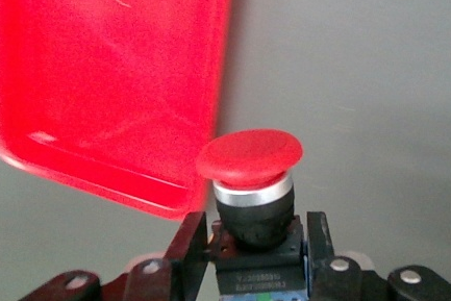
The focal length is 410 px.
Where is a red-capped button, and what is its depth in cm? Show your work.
Location: (245, 159)
Edge pixels: (197, 159), (299, 159)
Size in the image = 299 - 197 = 102 px
Real size: about 3.6 cm
Depth = focal length * real size / size in the image = 410 * 3.6 / 102 = 14.5 cm
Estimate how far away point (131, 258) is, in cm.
49.6
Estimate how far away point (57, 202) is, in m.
0.50
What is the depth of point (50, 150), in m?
0.48
